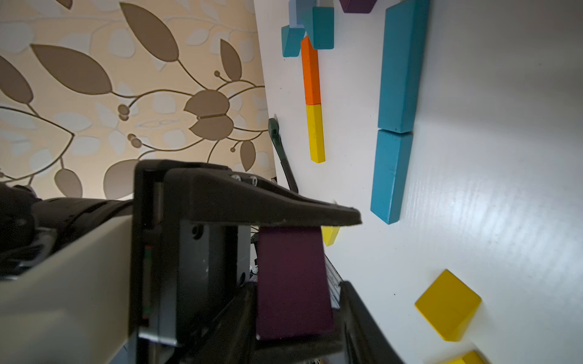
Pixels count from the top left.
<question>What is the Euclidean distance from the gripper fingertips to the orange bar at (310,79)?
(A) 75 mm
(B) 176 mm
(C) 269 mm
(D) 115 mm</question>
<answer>C</answer>
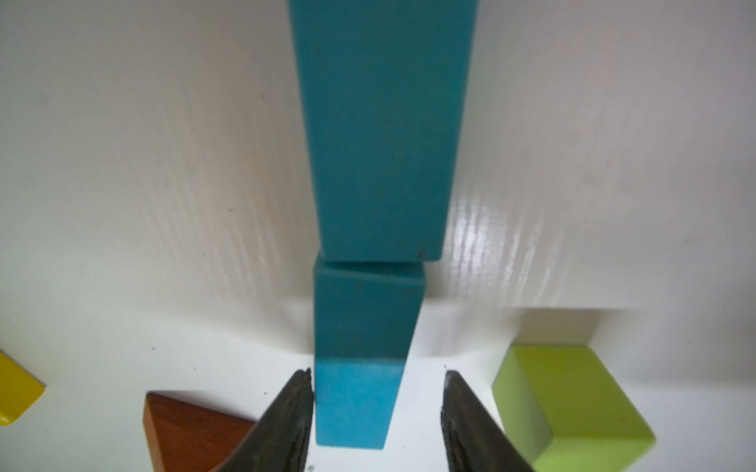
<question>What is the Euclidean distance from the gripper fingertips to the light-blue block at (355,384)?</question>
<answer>15 mm.</answer>
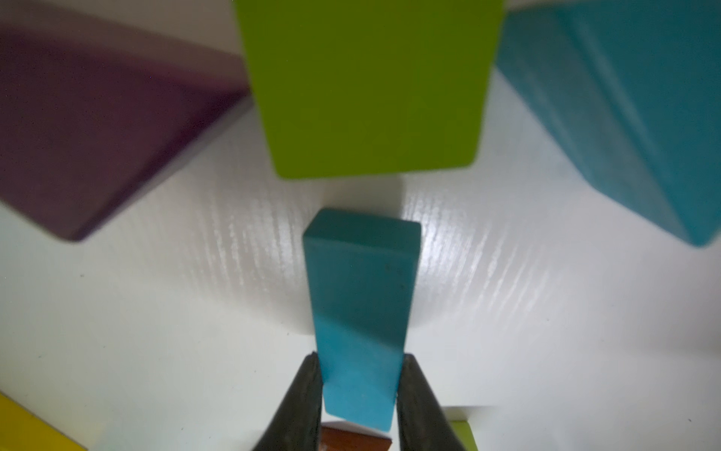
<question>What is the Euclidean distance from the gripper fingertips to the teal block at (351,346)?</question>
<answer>21 mm.</answer>
